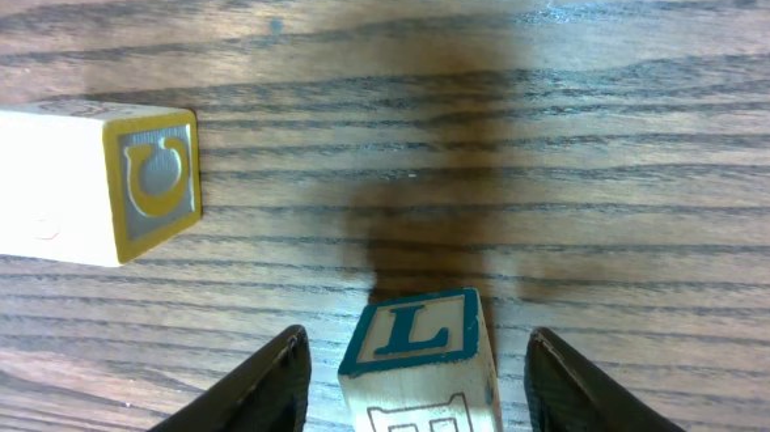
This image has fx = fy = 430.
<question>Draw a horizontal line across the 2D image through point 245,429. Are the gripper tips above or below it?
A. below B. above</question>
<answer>B</answer>
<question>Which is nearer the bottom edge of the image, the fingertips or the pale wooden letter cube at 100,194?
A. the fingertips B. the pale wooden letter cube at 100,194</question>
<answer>A</answer>
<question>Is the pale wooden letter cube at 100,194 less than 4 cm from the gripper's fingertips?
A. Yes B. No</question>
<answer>B</answer>
